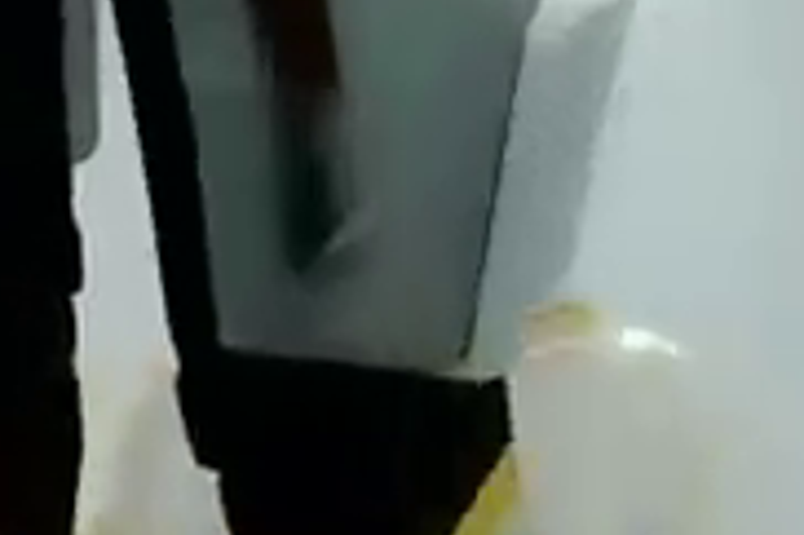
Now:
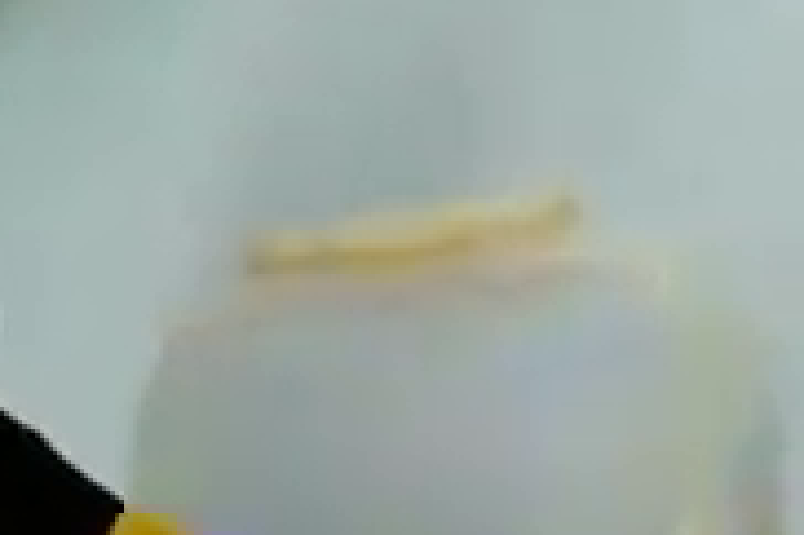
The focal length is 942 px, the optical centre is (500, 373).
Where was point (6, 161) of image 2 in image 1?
out of view
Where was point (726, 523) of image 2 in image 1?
out of view
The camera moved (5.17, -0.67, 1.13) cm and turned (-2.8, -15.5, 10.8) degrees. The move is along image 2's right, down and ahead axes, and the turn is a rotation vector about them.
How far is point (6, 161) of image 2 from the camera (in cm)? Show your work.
Match in image 1: out of view, so can't triangulate
Estimated depth ~ 38.0 cm
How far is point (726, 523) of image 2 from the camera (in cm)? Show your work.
Match in image 1: out of view, so can't triangulate
Estimated depth ~ 18.8 cm
